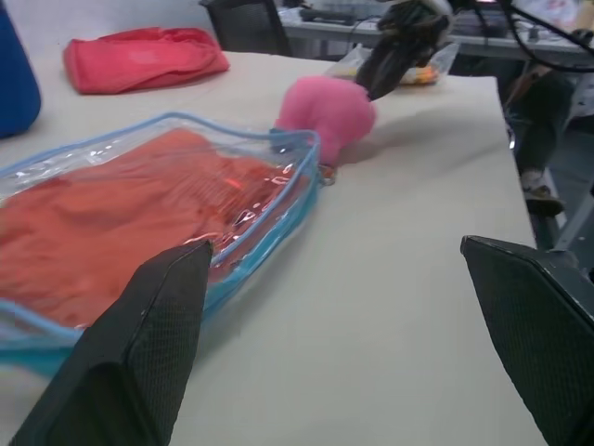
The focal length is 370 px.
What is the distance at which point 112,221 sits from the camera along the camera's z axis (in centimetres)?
23.6

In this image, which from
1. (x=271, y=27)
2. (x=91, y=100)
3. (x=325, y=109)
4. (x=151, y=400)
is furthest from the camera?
(x=271, y=27)

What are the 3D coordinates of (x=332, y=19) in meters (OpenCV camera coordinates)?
(0.104, -0.588, 1.044)

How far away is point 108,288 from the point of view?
19.0 cm

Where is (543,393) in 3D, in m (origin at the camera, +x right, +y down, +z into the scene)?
(0.047, 0.032, 0.069)

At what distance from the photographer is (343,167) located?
1.124 feet

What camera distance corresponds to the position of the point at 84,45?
1.773 feet

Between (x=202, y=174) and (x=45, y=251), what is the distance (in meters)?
0.120

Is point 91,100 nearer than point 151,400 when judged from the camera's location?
No

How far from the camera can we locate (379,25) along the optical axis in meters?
0.342

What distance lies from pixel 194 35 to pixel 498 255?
784mm

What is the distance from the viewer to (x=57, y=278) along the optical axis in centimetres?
19.5

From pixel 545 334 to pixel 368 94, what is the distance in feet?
1.074

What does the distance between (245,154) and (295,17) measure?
895 millimetres

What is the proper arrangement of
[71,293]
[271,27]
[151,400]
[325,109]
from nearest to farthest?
[151,400]
[71,293]
[325,109]
[271,27]

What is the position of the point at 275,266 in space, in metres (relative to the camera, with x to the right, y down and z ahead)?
(-0.014, 0.026, 0.232)

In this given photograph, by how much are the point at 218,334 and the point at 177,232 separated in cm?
7.4

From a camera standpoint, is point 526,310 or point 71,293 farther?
point 71,293

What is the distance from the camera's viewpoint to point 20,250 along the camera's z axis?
0.699 ft

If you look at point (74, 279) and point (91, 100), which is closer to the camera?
point (74, 279)

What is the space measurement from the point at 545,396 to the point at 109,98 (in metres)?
0.576

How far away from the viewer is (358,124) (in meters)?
0.343

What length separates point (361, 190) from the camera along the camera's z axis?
314 mm
